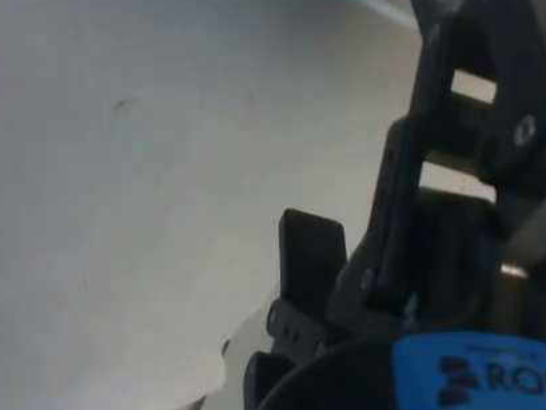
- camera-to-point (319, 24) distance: 20 inches.
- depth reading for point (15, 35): 19 inches.
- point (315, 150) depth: 21 inches.
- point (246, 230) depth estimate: 21 inches.
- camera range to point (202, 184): 21 inches.
